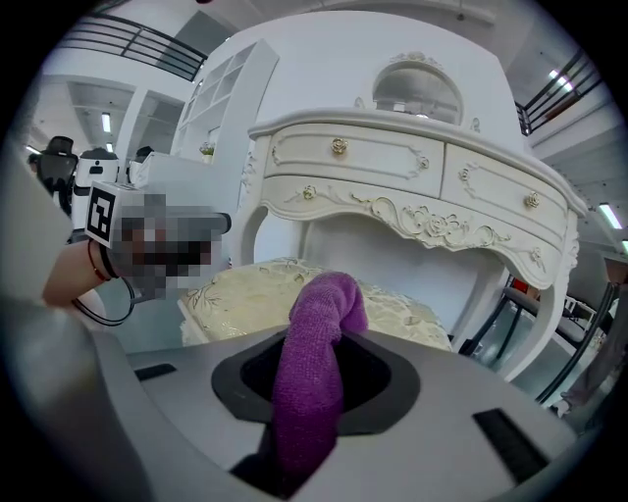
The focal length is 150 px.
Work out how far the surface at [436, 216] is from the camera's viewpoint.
around 8.7 inches

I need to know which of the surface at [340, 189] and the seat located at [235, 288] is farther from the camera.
the surface at [340, 189]

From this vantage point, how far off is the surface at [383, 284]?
around 27.4 inches

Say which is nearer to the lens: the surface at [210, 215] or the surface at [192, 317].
the surface at [192, 317]

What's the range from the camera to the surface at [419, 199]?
around 9.1 inches

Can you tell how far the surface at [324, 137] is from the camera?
around 10.2 inches

